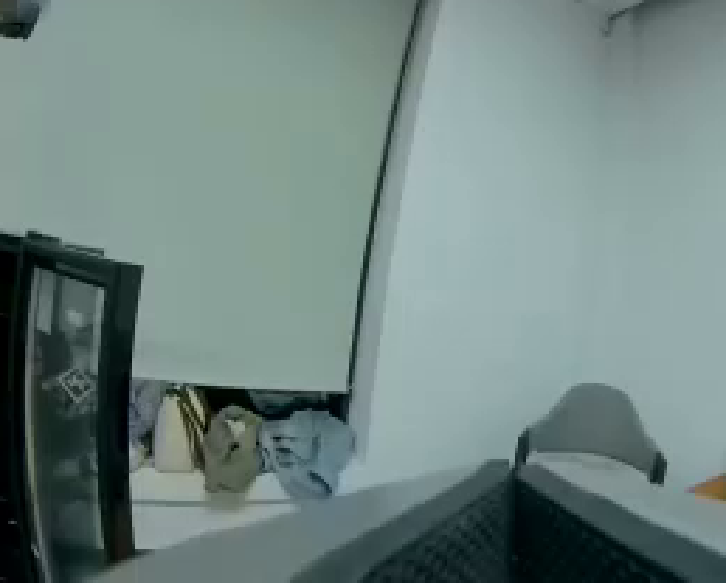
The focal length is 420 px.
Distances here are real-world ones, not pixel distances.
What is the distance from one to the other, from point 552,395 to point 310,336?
1.137 metres

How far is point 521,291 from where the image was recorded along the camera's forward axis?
5.815 ft

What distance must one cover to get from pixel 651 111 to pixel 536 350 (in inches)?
53.53

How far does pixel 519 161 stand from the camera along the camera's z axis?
173.9cm

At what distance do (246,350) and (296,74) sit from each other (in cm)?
106.5

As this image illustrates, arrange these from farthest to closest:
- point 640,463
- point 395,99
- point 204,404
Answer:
point 395,99
point 204,404
point 640,463

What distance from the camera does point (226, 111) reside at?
1.564 metres

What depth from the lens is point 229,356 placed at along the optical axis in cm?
161.0

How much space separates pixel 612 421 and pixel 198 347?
5.112 ft

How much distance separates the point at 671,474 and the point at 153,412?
191.4 cm

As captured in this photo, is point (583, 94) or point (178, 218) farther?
point (583, 94)

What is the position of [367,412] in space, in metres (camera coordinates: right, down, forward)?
(0.004, 0.450, 1.608)

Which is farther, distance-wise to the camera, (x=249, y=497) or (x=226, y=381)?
(x=226, y=381)

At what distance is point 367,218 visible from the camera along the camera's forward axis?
69.28 inches

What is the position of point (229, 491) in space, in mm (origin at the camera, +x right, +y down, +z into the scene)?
(-441, 617, 1342)

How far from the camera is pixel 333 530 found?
8.1 cm

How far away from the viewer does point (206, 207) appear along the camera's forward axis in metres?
1.565

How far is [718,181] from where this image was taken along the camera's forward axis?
1.317 metres

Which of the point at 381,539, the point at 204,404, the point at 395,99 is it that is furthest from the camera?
the point at 395,99

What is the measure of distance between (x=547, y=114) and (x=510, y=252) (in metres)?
0.723

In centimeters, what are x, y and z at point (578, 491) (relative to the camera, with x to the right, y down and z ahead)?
(4.5, 4.6, 8.2)

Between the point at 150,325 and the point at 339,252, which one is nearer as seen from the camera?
the point at 150,325

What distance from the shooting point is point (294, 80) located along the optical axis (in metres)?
1.631
